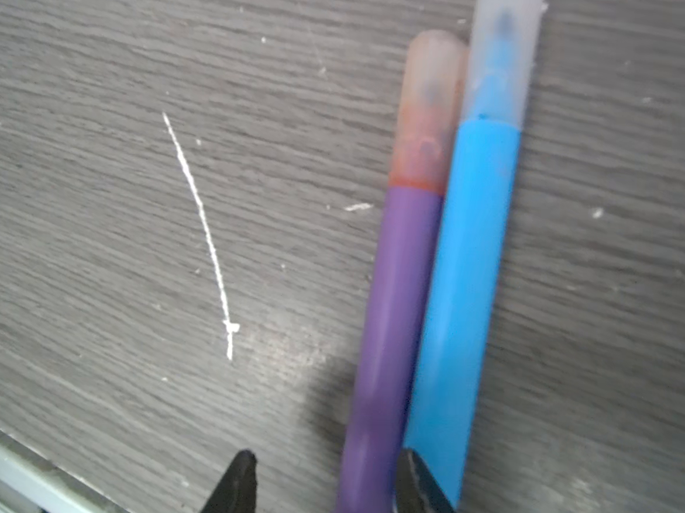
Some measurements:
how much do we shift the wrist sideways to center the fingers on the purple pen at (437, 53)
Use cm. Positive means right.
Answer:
2.5
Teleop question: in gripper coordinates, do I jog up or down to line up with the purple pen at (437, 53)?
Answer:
up
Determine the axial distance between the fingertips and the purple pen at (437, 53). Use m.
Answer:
0.046
